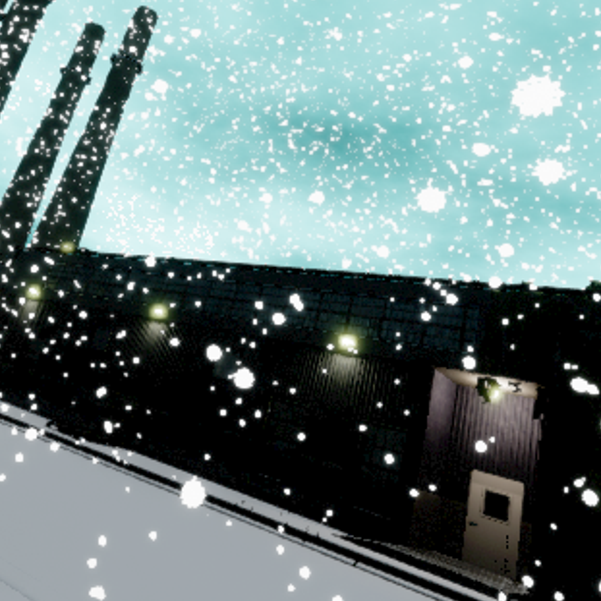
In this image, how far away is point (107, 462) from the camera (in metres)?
19.6

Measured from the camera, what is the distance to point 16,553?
289 inches

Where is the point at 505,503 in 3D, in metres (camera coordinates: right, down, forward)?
(5.69, 5.60, 20.23)

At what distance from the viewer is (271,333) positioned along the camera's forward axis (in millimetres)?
23346

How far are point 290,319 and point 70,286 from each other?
43.9 feet

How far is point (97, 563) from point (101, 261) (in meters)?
23.3

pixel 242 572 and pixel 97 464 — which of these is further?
pixel 97 464

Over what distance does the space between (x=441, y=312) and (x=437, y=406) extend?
285 cm

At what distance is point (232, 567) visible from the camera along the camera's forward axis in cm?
1084

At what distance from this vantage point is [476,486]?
20710 mm

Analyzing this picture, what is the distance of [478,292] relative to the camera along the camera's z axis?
20.1 meters

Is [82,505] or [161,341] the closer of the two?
[82,505]

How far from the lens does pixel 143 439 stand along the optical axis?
24.7 m

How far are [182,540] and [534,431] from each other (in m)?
12.3

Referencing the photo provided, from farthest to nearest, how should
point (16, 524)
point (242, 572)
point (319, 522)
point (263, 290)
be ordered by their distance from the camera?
point (263, 290), point (319, 522), point (242, 572), point (16, 524)

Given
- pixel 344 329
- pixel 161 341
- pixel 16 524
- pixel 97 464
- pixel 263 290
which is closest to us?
pixel 16 524

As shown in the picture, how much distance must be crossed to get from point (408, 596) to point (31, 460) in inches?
350

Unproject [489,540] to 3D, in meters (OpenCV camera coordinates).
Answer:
(5.17, 6.58, 20.14)

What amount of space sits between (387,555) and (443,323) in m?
6.89

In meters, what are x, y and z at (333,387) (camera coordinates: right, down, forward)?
(0.89, 2.67, 21.48)

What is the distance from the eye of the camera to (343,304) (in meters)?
22.4

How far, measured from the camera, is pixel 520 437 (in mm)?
20330

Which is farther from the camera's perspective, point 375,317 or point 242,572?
point 375,317
